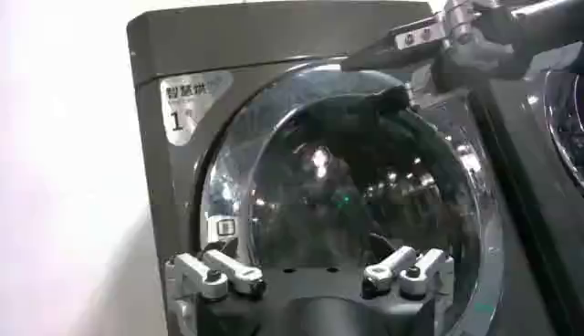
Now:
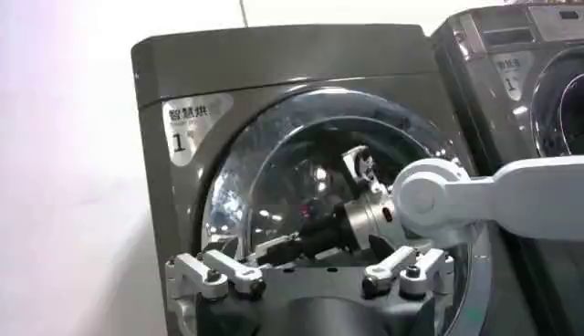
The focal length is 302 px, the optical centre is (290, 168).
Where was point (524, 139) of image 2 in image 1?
[537, 122]
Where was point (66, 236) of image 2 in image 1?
[65, 226]
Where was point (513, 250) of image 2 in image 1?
[526, 241]
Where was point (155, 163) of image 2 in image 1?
[152, 143]
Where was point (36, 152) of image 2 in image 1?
[34, 141]
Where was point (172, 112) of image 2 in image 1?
[169, 90]
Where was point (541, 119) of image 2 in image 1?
[555, 101]
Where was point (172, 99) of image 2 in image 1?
[170, 76]
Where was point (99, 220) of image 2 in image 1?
[98, 209]
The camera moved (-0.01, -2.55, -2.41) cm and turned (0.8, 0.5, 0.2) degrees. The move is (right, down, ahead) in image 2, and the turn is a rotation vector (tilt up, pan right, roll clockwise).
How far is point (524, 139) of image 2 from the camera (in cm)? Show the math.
Same point in image 1: (537, 122)
Lens distortion: small
Corrected for the turn = (537, 122) rotated by (-0.8, -0.5, -0.2) degrees = (532, 126)
Parallax in y = 126 - 139 = -13 px
Pixels from centre = 126 - 168 = -42 px
Depth = (focal length × move down - pixels from centre × move ahead) / parallax = (302 × (-2.55) - (-42) × (-2.41)) / (-13) = (-770.1 - 101.22) / (-13) = -871.32 / (-13) = 67.0 cm
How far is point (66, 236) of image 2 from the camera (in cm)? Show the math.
Same point in image 1: (65, 226)
Lens distortion: small
Corrected for the turn = (65, 226) rotated by (-0.8, -0.5, -0.2) degrees = (60, 232)
Parallax in x = 60 - 66 = -6 px, too small to triangulate
Depth by eye ≈ 114.0 cm
